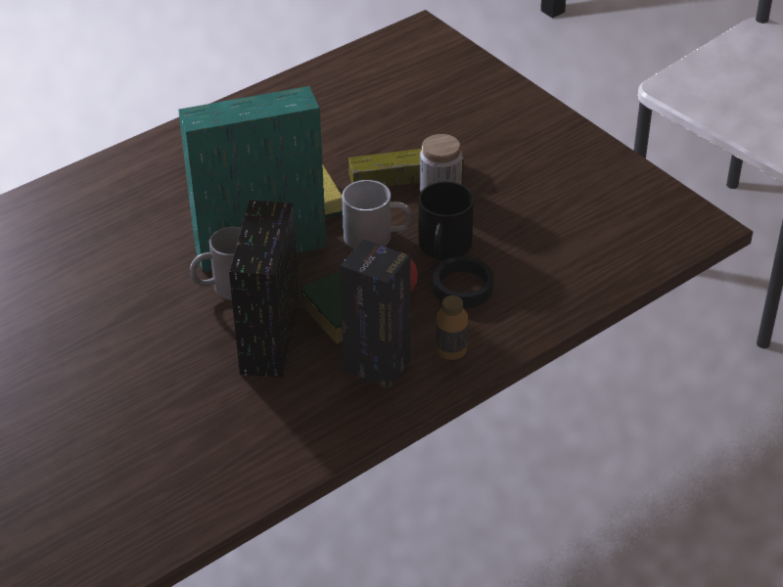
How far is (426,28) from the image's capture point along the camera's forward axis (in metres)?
2.995

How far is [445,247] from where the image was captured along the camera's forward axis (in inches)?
97.78

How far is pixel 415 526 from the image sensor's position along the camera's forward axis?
9.688 feet

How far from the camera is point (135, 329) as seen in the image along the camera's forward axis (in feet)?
7.839

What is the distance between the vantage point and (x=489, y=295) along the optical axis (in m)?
2.432

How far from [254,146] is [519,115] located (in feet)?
2.044

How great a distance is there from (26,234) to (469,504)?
999 millimetres

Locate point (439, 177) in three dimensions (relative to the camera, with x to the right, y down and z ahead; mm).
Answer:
(79, -190, 2560)

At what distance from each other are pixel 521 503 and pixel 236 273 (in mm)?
1034

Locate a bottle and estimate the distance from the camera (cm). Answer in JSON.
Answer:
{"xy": [451, 329], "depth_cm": 229.2}

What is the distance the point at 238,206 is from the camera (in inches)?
95.15

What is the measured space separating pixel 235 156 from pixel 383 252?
31.0 cm

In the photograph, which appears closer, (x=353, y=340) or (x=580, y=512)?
(x=353, y=340)

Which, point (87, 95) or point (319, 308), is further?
point (87, 95)

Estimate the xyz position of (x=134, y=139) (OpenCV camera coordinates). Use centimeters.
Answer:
(-45.2, -27.1, 274.3)

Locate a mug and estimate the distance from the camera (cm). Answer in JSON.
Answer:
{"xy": [445, 220], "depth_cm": 244.6}

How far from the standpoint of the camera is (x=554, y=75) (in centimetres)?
404.0

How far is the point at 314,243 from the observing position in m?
2.511

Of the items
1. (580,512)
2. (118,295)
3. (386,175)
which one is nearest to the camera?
(118,295)
